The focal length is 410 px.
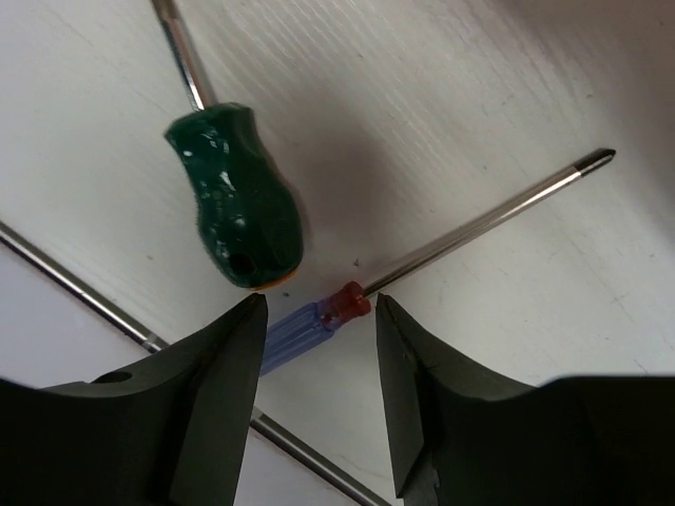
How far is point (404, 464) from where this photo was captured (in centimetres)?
9.1

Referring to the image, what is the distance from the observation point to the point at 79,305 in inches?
7.51

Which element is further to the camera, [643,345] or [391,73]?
[643,345]

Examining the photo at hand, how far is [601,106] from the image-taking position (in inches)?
4.98

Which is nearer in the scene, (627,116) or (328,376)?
(627,116)

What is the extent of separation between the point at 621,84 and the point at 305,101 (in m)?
0.097

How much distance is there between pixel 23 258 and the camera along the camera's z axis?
18.2cm

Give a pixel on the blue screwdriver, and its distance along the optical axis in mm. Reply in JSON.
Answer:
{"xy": [301, 329], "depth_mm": 172}

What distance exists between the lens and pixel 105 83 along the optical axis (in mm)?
142

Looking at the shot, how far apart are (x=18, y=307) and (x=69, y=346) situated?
0.096ft

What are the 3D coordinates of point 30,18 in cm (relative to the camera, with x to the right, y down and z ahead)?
(-10.1, -7.9, 13.4)

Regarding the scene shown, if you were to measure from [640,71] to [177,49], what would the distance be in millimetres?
142

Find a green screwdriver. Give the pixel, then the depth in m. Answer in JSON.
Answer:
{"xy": [237, 200], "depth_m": 0.129}

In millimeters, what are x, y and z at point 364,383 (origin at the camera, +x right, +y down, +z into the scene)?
(13, 59, 196)

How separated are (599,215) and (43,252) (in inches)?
8.90

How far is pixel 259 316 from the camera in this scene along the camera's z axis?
0.141 metres

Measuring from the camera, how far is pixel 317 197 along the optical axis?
15.3 centimetres

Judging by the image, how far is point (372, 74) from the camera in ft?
0.427

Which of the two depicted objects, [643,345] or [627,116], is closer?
[627,116]
